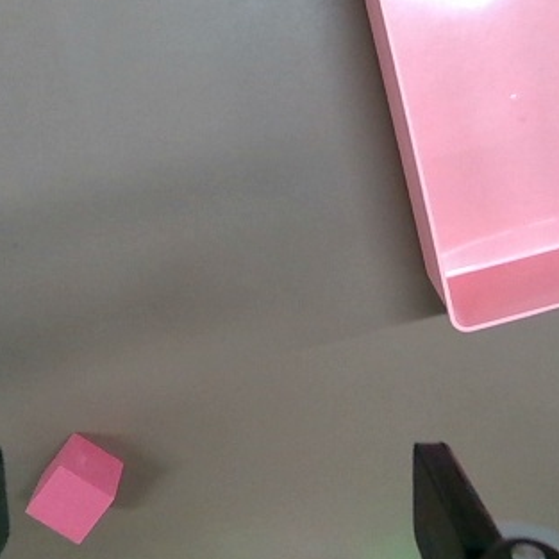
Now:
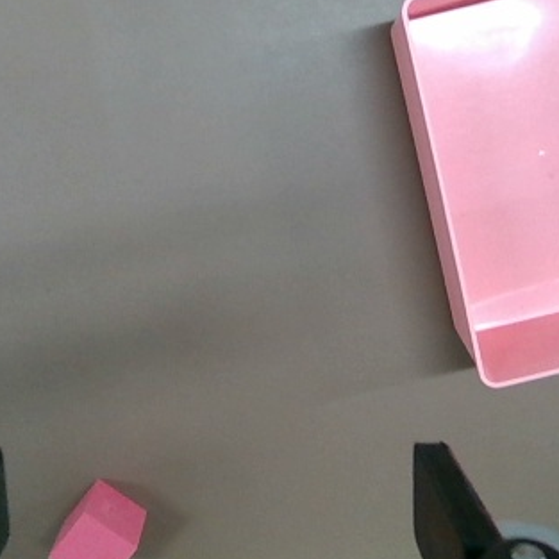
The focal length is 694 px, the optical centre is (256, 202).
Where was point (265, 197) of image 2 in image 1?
[233, 146]
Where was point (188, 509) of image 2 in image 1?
[165, 460]
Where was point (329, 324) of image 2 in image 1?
[301, 273]
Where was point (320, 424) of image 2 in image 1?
[294, 372]
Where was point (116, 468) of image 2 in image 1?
[92, 422]
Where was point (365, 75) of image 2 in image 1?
[333, 19]
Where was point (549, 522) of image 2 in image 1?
[520, 461]
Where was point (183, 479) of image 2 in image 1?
[159, 430]
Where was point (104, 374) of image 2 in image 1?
[76, 329]
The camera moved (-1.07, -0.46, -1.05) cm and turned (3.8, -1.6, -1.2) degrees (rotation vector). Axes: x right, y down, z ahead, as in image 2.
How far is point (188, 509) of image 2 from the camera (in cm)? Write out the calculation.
Match in image 1: (165, 460)
Lens distortion: small
Without the rotation = (165, 460) rotated by (-3.8, 1.6, 1.2) degrees = (176, 511)
Shift in x = 176 − 188 = -12 px
Pixels from centre = 176 − 256 = -80 px
Depth = (focal length × move right − pixels from centre × move ahead) ÷ shift = (694 × (-1.07) − (-80) × (-1.05)) ÷ (-12) = (-742.58 − 84) ÷ (-12) = -826.58 ÷ (-12) = 68.9 cm
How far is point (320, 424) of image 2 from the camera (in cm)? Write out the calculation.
Match in image 1: (294, 372)
Lens distortion: small
Without the rotation = (294, 372) rotated by (-3.8, 1.6, 1.2) degrees = (310, 423)
Shift in x = 310 − 320 = -10 px
Pixels from centre = 310 − 256 = 54 px
Depth = (focal length × move right − pixels from centre × move ahead) ÷ shift = (694 × (-1.07) − 54 × (-1.05)) ÷ (-10) = (-742.58 − (-56.7)) ÷ (-10) = -685.88 ÷ (-10) = 68.6 cm
